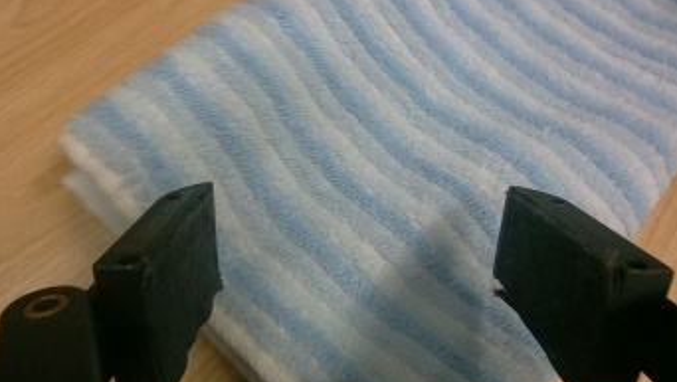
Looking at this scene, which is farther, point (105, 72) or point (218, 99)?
point (105, 72)

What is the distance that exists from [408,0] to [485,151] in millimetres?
66

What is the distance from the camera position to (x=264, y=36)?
0.134m

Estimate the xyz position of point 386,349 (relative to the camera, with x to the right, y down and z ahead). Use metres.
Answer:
(0.010, 0.034, 0.092)

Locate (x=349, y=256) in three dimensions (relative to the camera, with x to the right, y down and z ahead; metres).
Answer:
(0.002, 0.015, 0.100)

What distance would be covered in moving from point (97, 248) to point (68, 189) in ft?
0.069

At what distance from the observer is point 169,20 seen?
152mm

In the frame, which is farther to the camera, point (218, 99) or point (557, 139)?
point (557, 139)

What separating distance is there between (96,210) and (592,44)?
0.594ft

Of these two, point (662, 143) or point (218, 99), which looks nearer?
point (218, 99)

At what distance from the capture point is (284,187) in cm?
10.5

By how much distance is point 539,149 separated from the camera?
0.136 metres

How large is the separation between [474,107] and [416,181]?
3.8 centimetres

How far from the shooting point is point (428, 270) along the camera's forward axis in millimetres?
101

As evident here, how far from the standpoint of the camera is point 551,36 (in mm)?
164

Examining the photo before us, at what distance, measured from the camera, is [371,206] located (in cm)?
10.7

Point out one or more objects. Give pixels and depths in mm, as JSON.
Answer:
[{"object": "cloth", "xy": [359, 289], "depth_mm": 97}]

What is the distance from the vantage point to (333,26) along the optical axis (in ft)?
0.451
